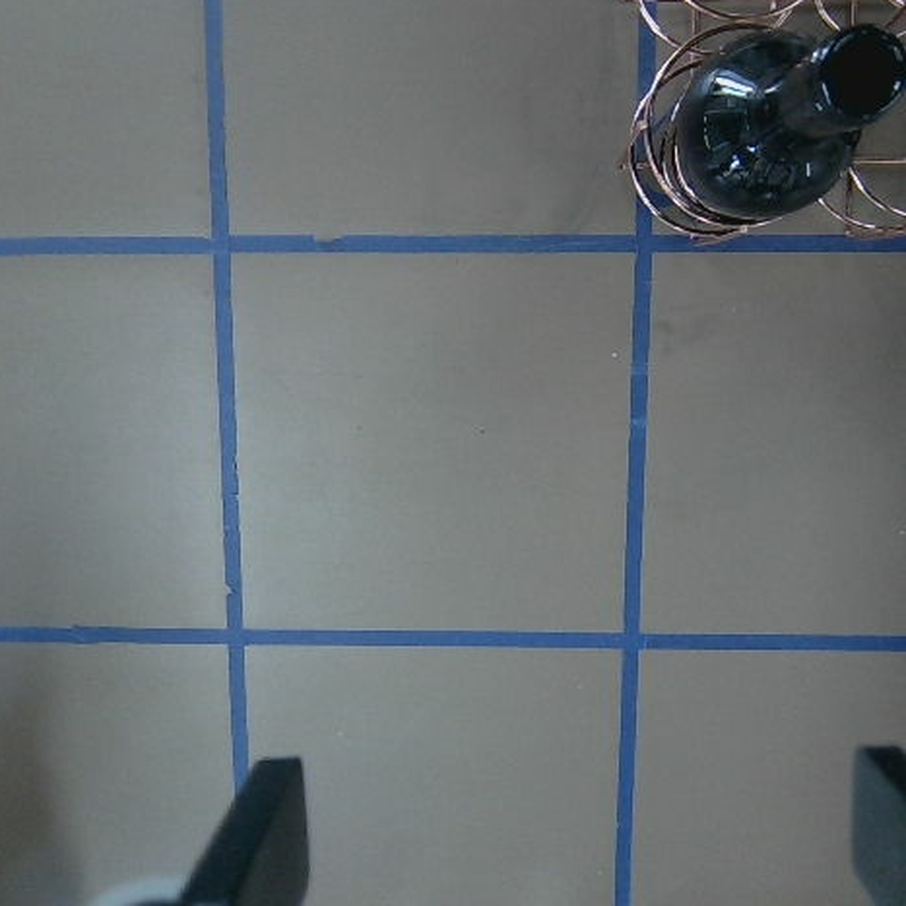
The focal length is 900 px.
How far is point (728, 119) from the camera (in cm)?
33.7
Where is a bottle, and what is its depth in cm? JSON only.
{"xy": [767, 119], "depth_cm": 31.6}
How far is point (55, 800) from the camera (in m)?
0.58
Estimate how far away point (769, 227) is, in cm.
51.2
